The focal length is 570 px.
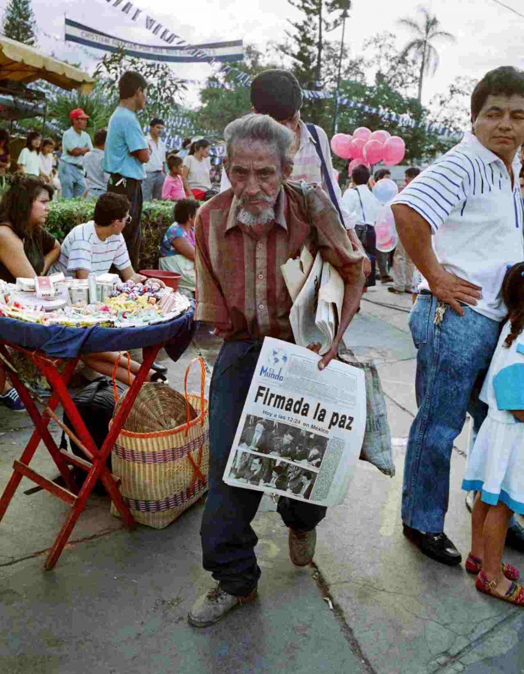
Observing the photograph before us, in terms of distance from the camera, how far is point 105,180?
23.2 ft

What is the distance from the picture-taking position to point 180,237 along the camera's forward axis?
18.7 ft

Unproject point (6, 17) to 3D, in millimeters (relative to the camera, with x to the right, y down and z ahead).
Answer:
(-20200, -25263, 45281)

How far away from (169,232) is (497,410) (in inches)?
165

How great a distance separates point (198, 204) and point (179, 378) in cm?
211

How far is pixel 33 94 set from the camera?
1308 centimetres

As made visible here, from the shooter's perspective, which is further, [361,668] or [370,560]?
[370,560]

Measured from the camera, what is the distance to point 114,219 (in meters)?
4.05

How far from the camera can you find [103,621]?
203 centimetres

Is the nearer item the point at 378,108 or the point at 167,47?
the point at 167,47

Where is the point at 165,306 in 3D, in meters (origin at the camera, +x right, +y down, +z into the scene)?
(-0.43, -0.14, 2.57)

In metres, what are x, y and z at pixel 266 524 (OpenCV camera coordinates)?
(0.02, 0.88, 2.69)

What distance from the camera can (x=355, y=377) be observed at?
1.88 meters

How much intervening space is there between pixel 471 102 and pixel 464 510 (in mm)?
1893

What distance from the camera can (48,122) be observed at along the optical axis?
67.5ft

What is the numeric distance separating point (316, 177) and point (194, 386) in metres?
1.98

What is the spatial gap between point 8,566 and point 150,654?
2.55 feet

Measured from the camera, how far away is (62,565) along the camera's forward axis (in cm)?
233

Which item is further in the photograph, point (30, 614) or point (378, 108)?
point (378, 108)

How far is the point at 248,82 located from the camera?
16.2 metres

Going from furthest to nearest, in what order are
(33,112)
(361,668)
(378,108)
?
(378,108)
(33,112)
(361,668)

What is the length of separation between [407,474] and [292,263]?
3.88 ft

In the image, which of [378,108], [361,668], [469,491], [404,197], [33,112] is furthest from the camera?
[378,108]
